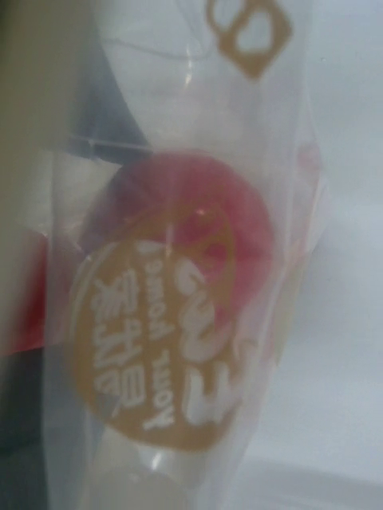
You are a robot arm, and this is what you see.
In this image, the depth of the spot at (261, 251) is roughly 0.175 metres.
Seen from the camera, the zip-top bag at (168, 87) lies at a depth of 0.179 metres.
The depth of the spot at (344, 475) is 0.174 metres.
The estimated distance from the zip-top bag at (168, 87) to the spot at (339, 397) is 0.200 metres.
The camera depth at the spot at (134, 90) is 0.179 metres.
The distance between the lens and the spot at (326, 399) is 0.174 metres.
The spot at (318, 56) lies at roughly 0.169 metres from the camera.
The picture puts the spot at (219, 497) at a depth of 0.184 metres.
